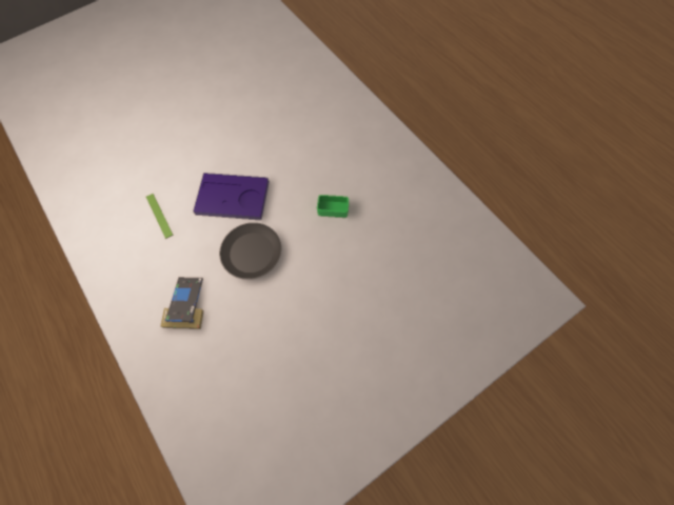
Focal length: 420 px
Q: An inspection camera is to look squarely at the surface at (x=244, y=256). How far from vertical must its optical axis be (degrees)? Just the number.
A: 0
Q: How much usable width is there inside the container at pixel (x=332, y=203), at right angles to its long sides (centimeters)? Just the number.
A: 3.6
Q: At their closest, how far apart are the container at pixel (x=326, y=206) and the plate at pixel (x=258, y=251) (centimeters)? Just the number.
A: 10.2
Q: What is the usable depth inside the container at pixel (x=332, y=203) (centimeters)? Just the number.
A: 2.4
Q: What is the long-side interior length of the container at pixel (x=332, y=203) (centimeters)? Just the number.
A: 6.4
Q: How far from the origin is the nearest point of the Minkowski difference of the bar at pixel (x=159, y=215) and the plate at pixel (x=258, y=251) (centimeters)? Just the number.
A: 11.8
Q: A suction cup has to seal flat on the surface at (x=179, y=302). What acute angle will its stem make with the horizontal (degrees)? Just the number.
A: 78
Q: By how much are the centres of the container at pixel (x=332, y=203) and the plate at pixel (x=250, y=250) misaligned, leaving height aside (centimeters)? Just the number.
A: 20.7
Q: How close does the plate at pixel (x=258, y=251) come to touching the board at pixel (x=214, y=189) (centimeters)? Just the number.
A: 1.3
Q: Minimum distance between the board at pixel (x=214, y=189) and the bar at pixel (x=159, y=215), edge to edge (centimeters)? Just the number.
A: 6.1
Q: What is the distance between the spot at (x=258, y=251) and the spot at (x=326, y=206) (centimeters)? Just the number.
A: 18.5
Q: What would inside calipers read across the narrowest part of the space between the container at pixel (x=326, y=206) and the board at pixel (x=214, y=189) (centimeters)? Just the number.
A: 12.3
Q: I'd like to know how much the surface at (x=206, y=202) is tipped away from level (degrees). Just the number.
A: 0
